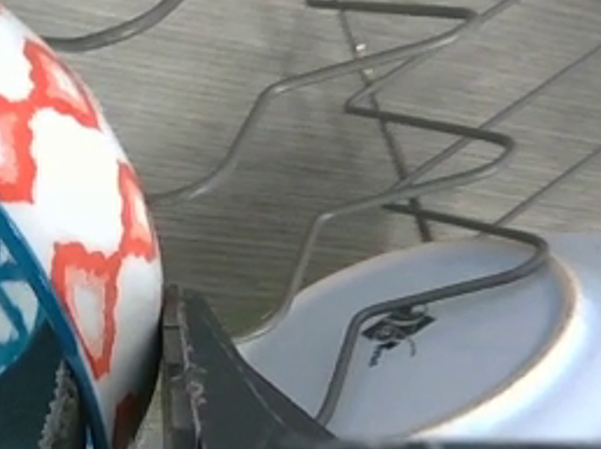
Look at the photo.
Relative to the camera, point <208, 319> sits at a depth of 13 cm.
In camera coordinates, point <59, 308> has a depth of 10 cm.
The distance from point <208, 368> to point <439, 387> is 9 cm.
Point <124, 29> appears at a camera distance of 25 cm.
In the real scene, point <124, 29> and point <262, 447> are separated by 19 cm, point to point.
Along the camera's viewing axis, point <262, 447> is 9 cm out.
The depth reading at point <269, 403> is 10 cm.
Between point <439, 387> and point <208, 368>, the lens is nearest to point <208, 368>.
